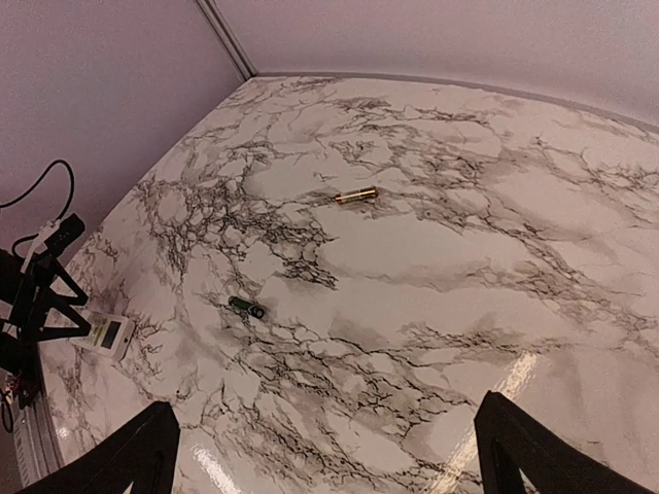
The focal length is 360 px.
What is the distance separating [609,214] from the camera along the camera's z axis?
0.24 metres

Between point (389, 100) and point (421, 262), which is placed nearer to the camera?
point (421, 262)

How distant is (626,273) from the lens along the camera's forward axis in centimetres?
20.4

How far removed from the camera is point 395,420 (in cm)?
22.3

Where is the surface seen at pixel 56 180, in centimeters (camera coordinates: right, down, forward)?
(-54.2, -13.1, 57.7)

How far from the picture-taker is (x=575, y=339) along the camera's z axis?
0.20 metres

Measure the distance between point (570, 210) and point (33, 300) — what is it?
55.5 centimetres

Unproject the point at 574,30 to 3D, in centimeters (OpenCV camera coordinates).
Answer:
(28.1, -23.9, 27.4)

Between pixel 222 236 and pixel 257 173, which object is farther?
pixel 257 173

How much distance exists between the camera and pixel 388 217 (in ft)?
1.10

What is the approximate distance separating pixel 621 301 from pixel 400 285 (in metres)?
0.18

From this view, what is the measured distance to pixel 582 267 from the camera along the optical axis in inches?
8.85

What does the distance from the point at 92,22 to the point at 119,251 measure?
47.9 cm

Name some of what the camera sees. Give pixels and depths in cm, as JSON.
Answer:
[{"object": "gold battery", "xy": [355, 195], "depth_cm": 36.1}]

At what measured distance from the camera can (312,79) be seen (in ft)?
1.98

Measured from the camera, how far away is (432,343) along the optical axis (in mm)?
246

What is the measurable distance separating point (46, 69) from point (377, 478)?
81.2cm

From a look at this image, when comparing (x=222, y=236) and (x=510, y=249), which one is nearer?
(x=510, y=249)
